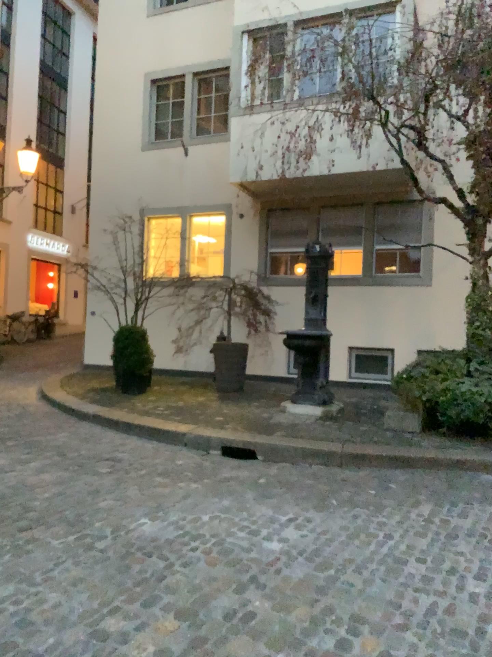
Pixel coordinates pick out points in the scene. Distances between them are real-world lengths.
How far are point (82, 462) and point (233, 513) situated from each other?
66.0 inches

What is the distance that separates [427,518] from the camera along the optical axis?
361 centimetres

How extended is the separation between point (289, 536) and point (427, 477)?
1887mm

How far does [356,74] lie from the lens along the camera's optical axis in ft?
15.1

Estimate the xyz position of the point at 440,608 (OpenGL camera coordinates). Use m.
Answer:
(0.89, -1.30, -2.49)

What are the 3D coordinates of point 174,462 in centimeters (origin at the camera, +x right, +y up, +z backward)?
(-62, -124, -483)

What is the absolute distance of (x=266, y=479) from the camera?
443 cm

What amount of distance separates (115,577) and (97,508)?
967 mm

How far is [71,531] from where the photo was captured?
126 inches

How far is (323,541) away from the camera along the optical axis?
10.4 ft

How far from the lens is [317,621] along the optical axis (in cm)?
236

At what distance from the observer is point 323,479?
4492mm

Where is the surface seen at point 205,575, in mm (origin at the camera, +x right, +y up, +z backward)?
(-200, -1264, -2738)

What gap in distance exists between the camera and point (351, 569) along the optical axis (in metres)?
2.84

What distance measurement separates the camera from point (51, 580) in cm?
263
